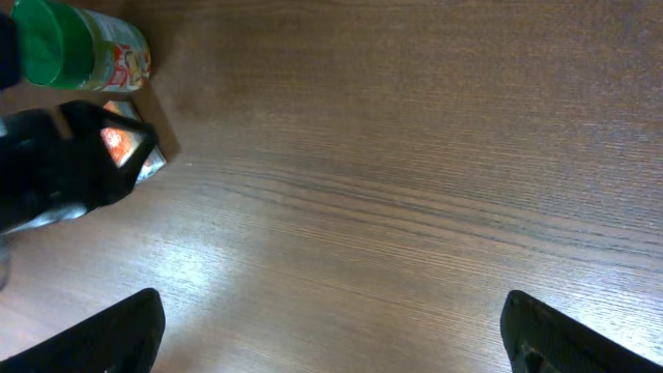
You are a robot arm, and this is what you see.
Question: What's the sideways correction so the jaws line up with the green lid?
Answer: That's 21.0 cm to the left.

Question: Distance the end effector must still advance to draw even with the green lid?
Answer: Looks like 20.3 cm.

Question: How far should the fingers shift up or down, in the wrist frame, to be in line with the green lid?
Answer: Looks like 6.7 cm up.

